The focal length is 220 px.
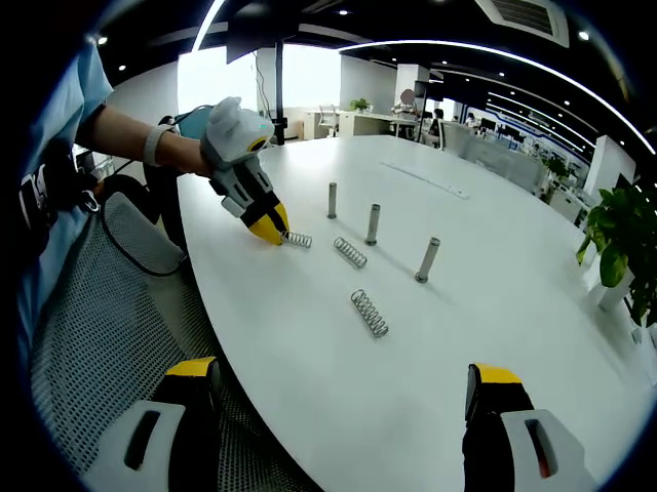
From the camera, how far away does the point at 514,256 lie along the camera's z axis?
0.997ft

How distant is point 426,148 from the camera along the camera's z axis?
95.5cm

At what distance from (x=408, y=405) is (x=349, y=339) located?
82mm

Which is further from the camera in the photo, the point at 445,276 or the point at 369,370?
the point at 445,276

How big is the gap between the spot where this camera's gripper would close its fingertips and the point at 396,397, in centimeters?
7.2

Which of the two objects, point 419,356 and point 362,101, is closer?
point 419,356

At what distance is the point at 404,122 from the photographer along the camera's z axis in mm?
3016

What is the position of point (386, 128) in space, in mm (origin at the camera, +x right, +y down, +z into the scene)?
(950, -2599, 3621)

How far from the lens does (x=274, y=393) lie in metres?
0.15

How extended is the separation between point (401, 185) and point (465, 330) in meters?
0.39

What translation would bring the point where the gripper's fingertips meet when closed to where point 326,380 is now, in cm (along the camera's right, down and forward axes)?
(-1.3, 3.8, 3.7)

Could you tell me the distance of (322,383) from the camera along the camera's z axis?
0.16 meters

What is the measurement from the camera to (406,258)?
0.28 m

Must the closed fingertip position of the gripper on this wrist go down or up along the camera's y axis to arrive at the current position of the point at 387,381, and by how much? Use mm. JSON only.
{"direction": "down", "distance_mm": 41}

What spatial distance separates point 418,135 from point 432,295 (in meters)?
3.96

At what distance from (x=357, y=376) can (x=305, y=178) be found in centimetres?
44.5

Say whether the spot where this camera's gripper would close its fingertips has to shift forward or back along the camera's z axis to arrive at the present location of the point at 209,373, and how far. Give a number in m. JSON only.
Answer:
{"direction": "back", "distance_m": 0.049}

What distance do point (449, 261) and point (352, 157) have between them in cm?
52.1

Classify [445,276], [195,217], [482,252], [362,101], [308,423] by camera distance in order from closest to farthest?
[308,423], [445,276], [482,252], [195,217], [362,101]

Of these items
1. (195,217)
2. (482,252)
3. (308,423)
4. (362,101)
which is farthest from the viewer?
(362,101)

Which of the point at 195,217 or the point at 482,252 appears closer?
the point at 482,252

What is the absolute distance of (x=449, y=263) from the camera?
10.98 inches

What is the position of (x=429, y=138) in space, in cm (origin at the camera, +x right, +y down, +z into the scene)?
(161.7, -216.3, 316.2)

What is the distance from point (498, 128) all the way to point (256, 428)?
5877 mm

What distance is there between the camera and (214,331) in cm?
18.8

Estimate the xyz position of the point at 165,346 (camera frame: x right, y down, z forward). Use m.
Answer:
(-0.164, 0.082, 0.148)

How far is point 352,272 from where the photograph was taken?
0.26 metres
